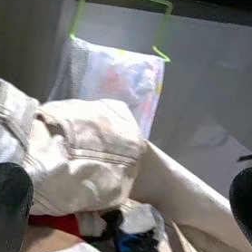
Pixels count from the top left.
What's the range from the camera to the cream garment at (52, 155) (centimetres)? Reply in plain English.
It's roughly 29.6 centimeters from the lens.
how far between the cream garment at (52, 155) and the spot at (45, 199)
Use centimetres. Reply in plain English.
Approximately 4.3 centimeters.
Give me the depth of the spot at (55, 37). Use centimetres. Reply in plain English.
It's roughly 57.4 centimeters from the lens.
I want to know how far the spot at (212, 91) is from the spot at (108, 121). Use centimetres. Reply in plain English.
approx 53.2 centimeters
